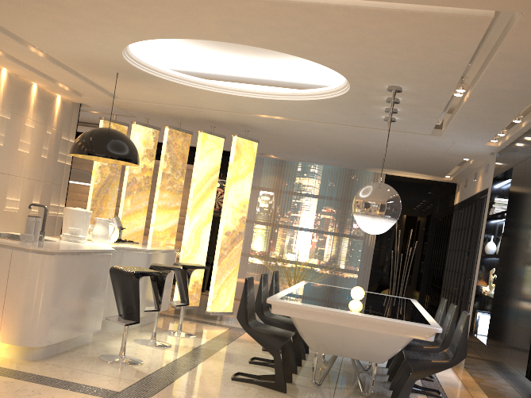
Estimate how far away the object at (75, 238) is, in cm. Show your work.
Opposite edges: (60, 236), (87, 240)
True size ≈ 26.4 cm
Size in the image = √((87 − 60)² + (240 − 236)²) = 27 px
Focal length ≈ 700 px
Distance = focal length × true size ÷ size in the image = 700 × 26.4 ÷ 27 = 684.4 cm
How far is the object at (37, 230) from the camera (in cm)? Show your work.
Opposite edges: (37, 216), (36, 241)
True size ≈ 21.1 cm
Size in the image = √((37 − 36)² + (241 − 216)²) = 25 px
Distance = focal length × true size ÷ size in the image = 700 × 21.1 ÷ 25 = 590.8 cm
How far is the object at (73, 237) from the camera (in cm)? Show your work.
Opposite edges: (60, 236), (87, 239)
True size ≈ 26.5 cm
Size in the image = √((87 − 60)² + (239 − 236)²) = 27 px
Distance = focal length × true size ÷ size in the image = 700 × 26.5 ÷ 27 = 687.0 cm
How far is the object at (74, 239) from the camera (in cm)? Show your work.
Opposite edges: (60, 236), (86, 240)
True size ≈ 25.9 cm
Size in the image = √((86 − 60)² + (240 − 236)²) = 26 px
Distance = focal length × true size ÷ size in the image = 700 × 25.9 ÷ 26 = 697.3 cm
